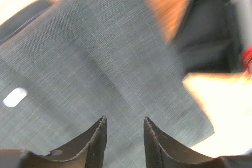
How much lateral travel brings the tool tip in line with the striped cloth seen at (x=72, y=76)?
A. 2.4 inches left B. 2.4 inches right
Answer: A
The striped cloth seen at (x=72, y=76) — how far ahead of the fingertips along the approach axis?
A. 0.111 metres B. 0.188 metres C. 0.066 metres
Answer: C
